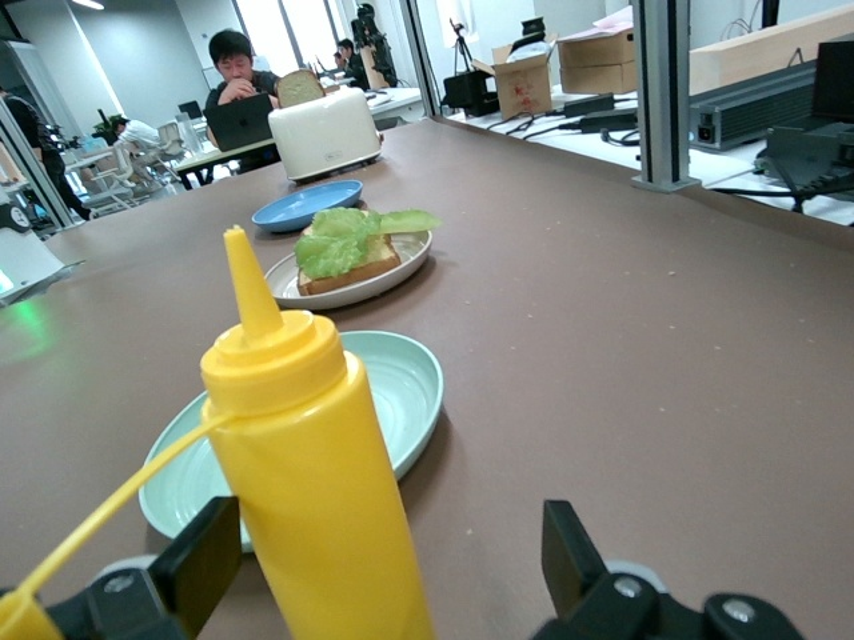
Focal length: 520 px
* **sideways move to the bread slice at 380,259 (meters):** left 0.04
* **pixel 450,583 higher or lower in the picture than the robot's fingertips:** lower
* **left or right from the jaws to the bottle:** left
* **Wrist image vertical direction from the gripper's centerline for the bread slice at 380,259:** up
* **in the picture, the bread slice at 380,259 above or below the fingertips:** above
